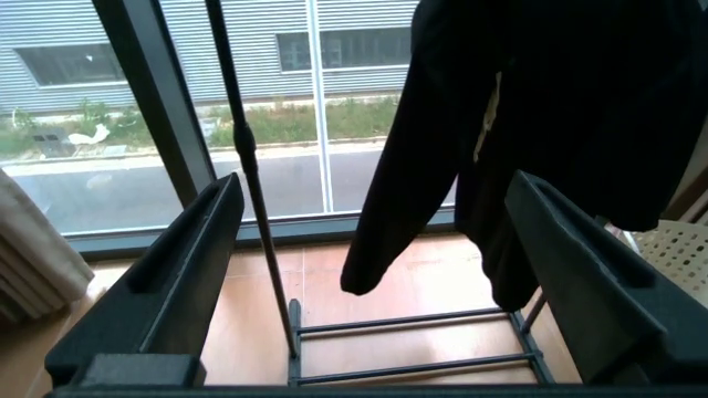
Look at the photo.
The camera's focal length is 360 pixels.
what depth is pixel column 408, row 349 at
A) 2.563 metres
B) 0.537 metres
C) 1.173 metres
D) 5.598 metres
C

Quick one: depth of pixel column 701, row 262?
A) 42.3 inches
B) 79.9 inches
A

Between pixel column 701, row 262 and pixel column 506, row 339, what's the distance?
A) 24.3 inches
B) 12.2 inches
A

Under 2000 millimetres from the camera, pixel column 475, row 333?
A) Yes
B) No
A

